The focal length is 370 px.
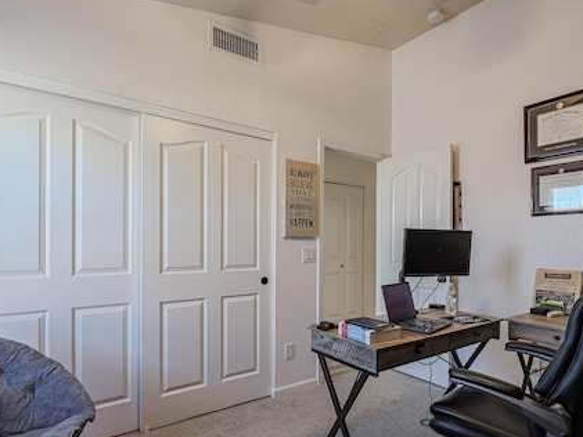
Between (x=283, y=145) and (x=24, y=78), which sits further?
(x=283, y=145)

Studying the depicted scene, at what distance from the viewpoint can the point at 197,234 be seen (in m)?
2.66

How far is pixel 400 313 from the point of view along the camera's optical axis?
205 centimetres

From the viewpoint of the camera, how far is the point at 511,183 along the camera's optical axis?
2.54 meters

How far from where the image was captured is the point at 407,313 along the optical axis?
208 centimetres

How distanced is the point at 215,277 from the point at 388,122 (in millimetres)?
2181

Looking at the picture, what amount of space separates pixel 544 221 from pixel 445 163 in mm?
882

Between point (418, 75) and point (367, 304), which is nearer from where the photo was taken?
point (418, 75)

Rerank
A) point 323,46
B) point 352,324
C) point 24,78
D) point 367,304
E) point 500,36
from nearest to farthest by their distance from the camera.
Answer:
1. point 352,324
2. point 24,78
3. point 500,36
4. point 323,46
5. point 367,304

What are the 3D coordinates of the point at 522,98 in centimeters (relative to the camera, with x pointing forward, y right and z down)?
(251, 167, -86)

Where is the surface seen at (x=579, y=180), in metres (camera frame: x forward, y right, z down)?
(2.17, 1.86, -0.25)

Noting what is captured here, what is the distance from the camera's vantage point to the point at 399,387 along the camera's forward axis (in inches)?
115

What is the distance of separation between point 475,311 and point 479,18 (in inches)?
90.6

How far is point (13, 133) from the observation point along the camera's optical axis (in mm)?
2216

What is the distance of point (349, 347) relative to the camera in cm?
172

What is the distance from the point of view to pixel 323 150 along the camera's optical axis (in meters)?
3.17

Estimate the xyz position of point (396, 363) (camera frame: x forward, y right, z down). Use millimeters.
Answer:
(1634, 497, 677)

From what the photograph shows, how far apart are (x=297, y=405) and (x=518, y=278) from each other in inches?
73.8

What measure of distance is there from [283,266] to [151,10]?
194 centimetres

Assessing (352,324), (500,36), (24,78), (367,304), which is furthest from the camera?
(367,304)

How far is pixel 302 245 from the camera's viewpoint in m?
3.05

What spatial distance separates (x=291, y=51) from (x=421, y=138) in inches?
52.7
